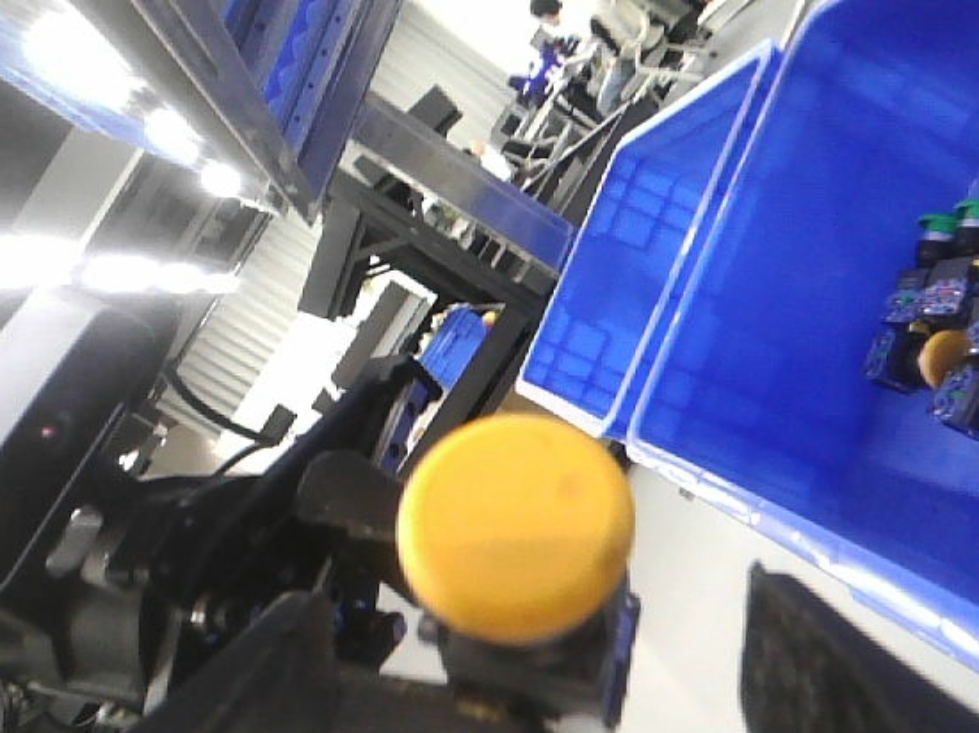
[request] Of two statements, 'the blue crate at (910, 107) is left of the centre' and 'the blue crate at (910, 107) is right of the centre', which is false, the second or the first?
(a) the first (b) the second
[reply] a
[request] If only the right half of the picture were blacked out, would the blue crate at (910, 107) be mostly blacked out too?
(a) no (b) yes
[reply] b
